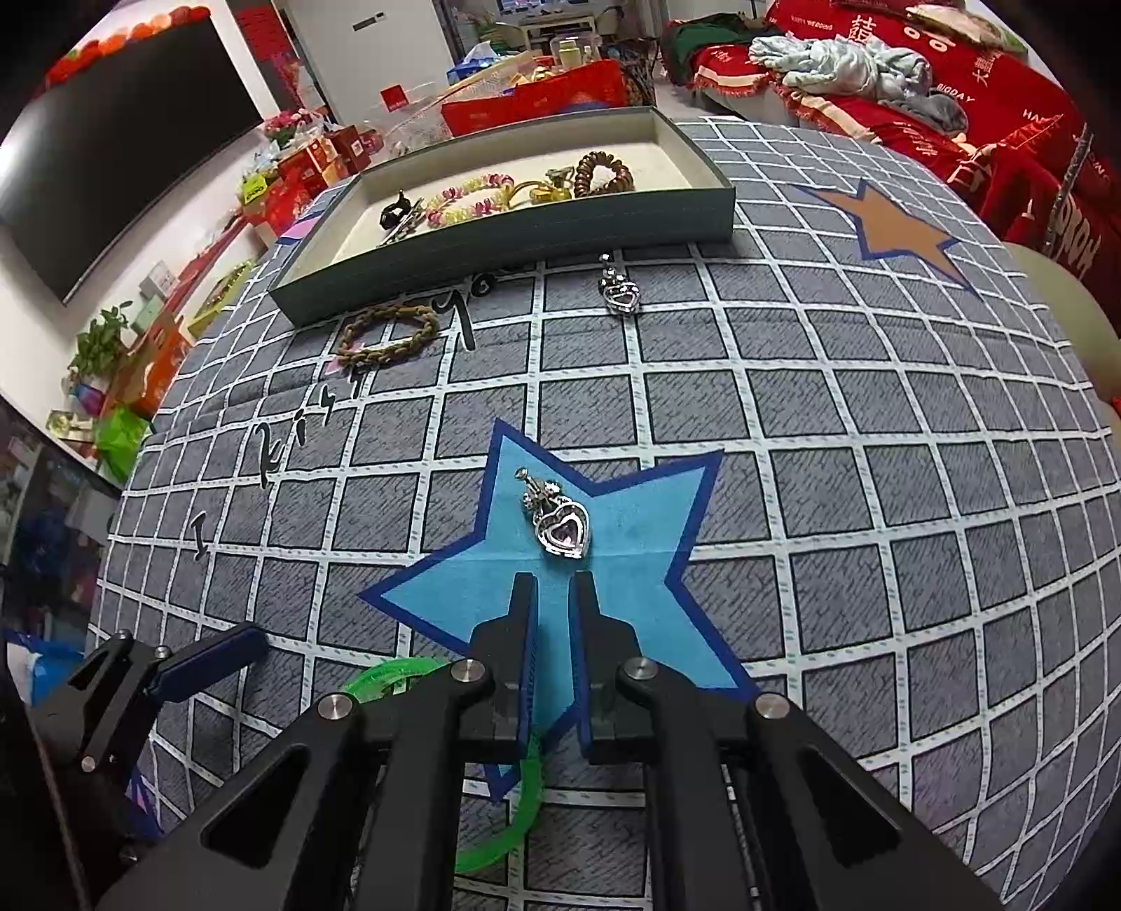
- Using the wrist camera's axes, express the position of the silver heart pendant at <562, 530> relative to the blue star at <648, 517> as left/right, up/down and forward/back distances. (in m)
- left: 0.029 meters, down: 0.004 meters, forward: 0.000 meters
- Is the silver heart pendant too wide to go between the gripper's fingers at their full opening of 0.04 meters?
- no
